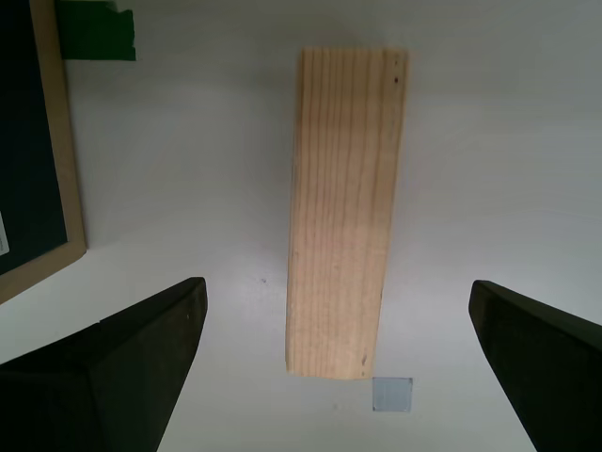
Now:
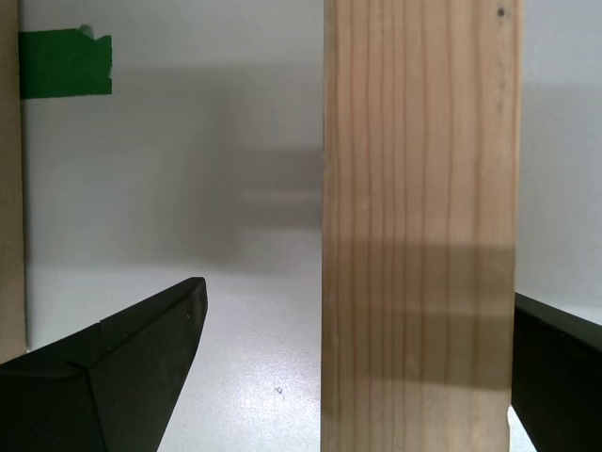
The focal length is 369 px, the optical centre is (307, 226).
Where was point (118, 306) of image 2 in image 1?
[151, 222]
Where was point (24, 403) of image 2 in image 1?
on the gripper
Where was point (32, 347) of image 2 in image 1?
[93, 248]
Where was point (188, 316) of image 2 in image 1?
on the gripper
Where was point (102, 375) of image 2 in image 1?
on the gripper
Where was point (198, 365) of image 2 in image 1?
[208, 263]
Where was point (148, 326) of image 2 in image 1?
on the gripper
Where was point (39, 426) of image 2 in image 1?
on the gripper
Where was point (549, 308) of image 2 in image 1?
on the gripper
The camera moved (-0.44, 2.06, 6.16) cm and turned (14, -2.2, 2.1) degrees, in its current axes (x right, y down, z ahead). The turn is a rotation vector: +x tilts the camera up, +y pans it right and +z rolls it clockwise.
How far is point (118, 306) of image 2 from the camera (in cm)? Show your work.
Same point in image 1: (151, 222)
Lens distortion: small
Without the rotation = (151, 222) rotated by (-14, 2.2, -2.1) degrees = (165, 319)
Disparity in x = 165 - 118 = 47 px
Pixels from centre = 165 - 307 = -142 px
Depth = (focal length * move right - pixels from centre * move ahead) / disparity = (369 * (-0.44) - (-142) * 6.16) / 47 = (-162.36 - (-874.72)) / 47 = 712.36 / 47 = 15.2 cm
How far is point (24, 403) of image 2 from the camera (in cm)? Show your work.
Same point in image 1: it moves with the camera, so can't triangulate
Estimated depth ~ 4.8 cm
